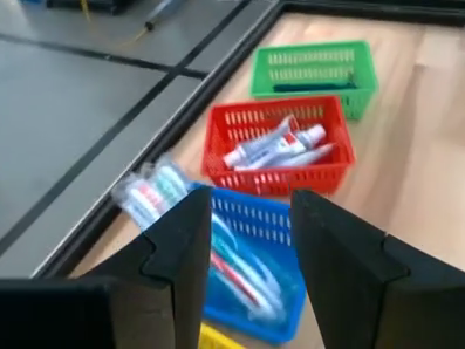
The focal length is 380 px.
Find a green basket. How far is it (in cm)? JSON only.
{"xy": [302, 66], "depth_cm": 54.5}
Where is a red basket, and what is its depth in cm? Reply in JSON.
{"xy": [243, 121], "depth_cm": 47.4}
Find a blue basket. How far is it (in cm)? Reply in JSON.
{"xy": [255, 216], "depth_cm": 36.6}
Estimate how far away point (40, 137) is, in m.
2.028
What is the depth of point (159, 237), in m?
0.075
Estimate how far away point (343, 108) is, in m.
0.472
